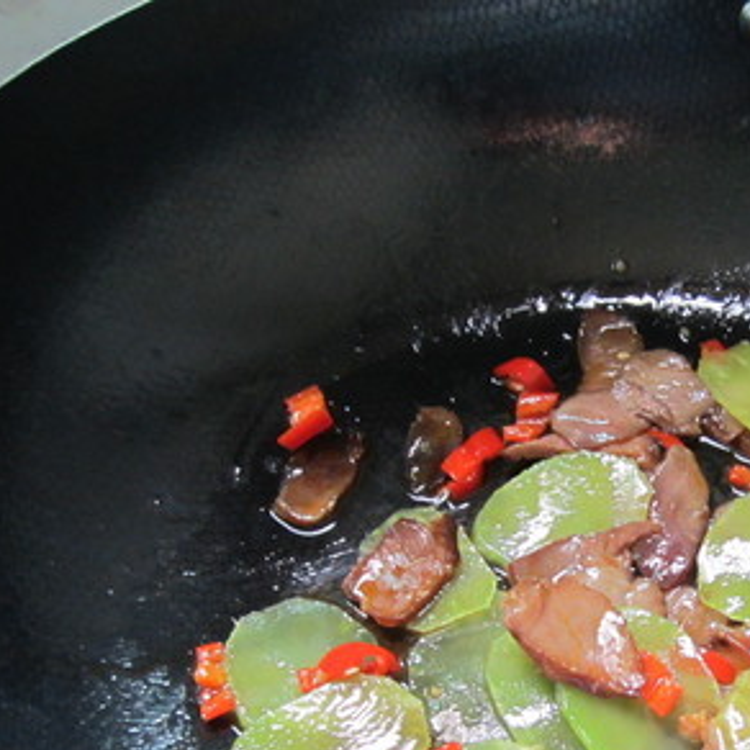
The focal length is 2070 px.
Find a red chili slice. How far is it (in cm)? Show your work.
Location: (348, 663)
Opposite edges: (299, 676), (394, 653)
Apparent size = √((394 - 299)² + (676 - 653)²) = 98 px
Real size ≈ 2.3 cm
Distance = focal length × real size / apparent size = 2070 × 2.3 / 98 = 48.6 cm
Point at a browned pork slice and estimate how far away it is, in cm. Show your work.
Location: (594, 566)
Opposite edges: (512, 563), (658, 592)
Apparent size = √((658 - 512)² + (592 - 563)²) = 149 px
Real size ≈ 3.6 cm
Distance = focal length × real size / apparent size = 2070 × 3.6 / 149 = 50.0 cm
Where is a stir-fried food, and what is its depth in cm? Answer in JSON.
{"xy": [617, 648], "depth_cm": 46.5}
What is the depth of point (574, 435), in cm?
52.0
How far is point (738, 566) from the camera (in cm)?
49.3
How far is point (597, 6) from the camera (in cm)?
52.5
